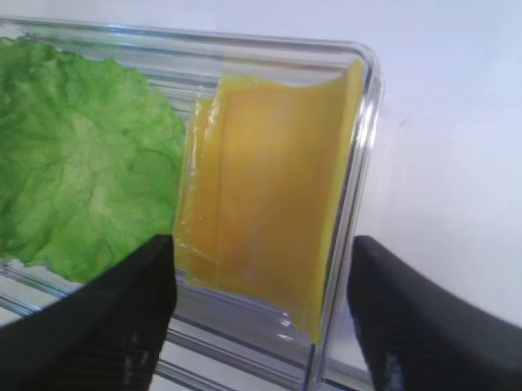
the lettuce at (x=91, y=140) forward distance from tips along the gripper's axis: 0.104 m
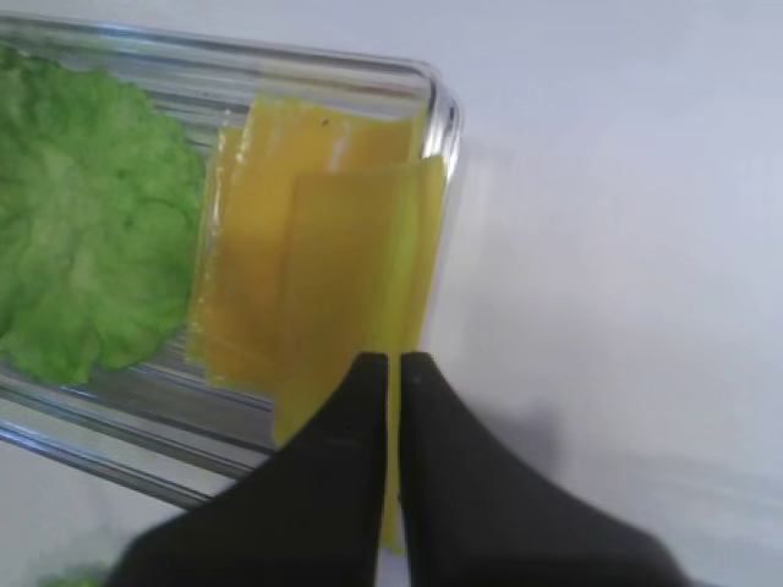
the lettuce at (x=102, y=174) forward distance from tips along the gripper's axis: 0.118 m
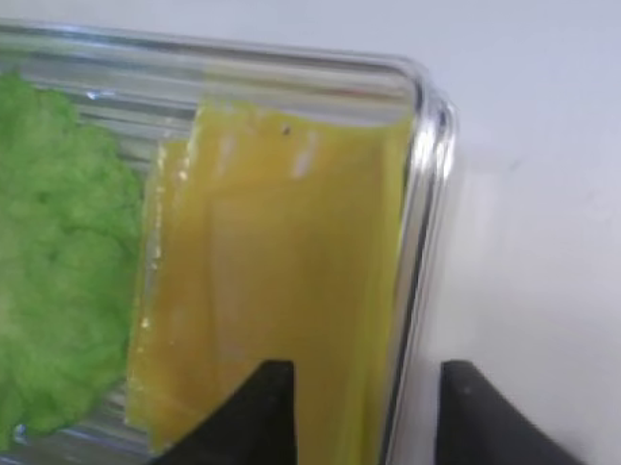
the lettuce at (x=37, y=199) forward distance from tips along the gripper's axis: 0.095 m
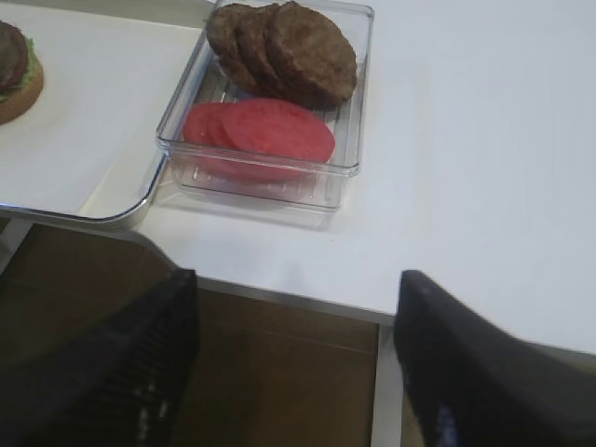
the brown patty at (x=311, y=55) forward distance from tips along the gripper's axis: 0.280 m
